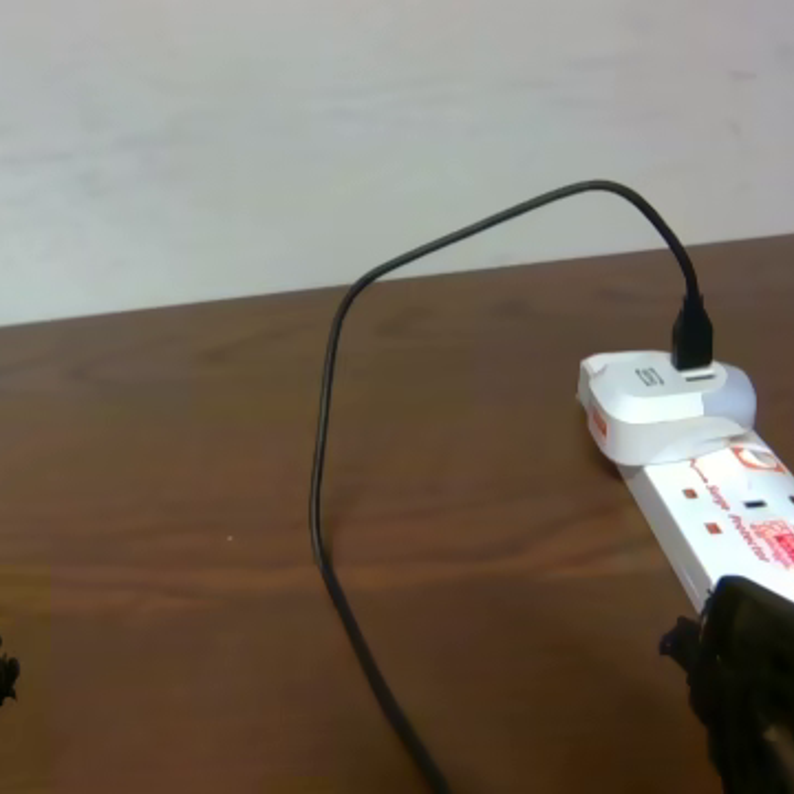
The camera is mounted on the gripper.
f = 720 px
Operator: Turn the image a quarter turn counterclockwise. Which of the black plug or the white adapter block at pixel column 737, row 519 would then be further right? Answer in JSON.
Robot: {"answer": "the white adapter block"}
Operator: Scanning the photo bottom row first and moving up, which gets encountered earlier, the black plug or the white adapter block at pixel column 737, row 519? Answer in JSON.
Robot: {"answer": "the white adapter block"}
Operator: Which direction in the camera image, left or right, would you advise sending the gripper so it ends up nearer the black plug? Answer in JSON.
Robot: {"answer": "right"}
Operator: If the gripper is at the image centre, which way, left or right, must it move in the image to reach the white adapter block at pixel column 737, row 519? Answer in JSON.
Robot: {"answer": "right"}
